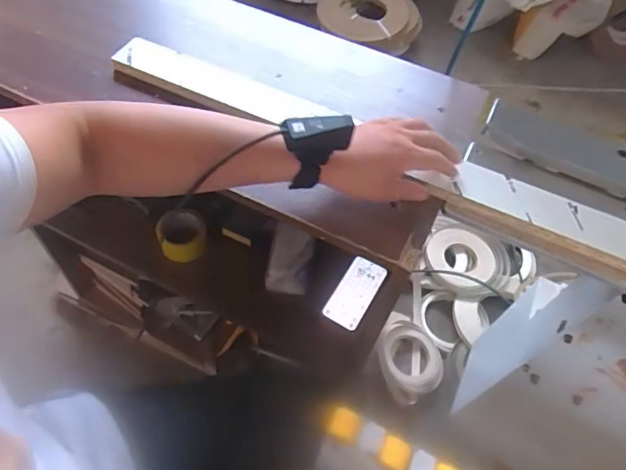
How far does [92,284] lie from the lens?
1.36 metres

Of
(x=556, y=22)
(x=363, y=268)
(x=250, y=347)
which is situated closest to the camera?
(x=363, y=268)

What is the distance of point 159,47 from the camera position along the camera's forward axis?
2.271 ft

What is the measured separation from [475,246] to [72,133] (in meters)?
1.40

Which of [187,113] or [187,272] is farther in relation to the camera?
[187,272]

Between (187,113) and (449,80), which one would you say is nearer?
(187,113)

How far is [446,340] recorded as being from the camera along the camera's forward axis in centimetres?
147.6

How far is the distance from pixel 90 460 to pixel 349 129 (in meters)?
0.38

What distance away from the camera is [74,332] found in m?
1.38

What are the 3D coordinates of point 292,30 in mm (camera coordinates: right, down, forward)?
(-35, -330, 780)

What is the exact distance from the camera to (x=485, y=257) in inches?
62.62

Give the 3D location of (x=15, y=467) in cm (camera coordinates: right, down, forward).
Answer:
(-18.6, 14.5, 29.6)

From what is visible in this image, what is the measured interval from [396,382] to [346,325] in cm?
56.6

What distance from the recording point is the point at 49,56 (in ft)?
2.21

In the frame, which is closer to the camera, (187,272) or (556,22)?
(187,272)

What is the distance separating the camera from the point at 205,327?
4.408 feet

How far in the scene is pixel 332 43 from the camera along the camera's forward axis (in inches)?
29.69

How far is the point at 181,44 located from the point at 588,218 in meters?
0.59

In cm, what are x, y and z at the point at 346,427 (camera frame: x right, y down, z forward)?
(3.1, 18.4, 46.4)

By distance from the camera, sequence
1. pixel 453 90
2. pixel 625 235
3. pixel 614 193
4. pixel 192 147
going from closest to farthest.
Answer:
pixel 192 147, pixel 625 235, pixel 614 193, pixel 453 90

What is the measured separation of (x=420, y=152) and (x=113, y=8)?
58.4cm

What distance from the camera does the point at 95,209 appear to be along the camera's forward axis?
1.04 m

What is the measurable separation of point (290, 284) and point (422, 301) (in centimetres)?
70.4
